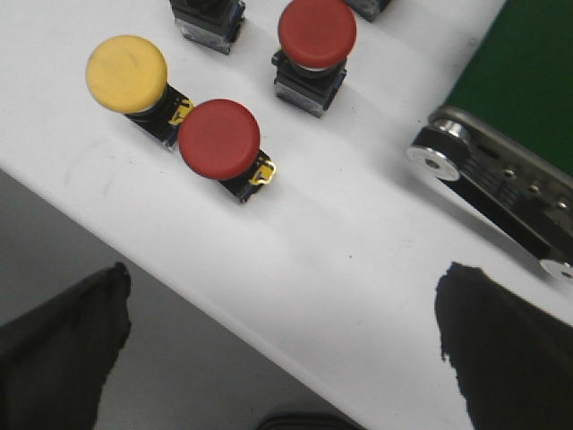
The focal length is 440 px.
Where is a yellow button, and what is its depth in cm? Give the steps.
Pixel: (126, 71)
Opposite edges: (86, 74), (166, 74)
Size in pixels = 166 − 86 = 80 px
True size ≈ 3.6 cm
Depth = focal length × true size / size in pixels = 440 × 3.6 / 80 = 19.8 cm
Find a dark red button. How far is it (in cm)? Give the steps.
Pixel: (219, 133)
Opposite edges: (178, 139), (259, 139)
Size in pixels = 259 − 178 = 81 px
True size ≈ 3.7 cm
Depth = focal length × true size / size in pixels = 440 × 3.7 / 81 = 20.1 cm
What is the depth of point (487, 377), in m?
0.08
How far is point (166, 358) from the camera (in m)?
0.96
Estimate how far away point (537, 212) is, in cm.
21.5
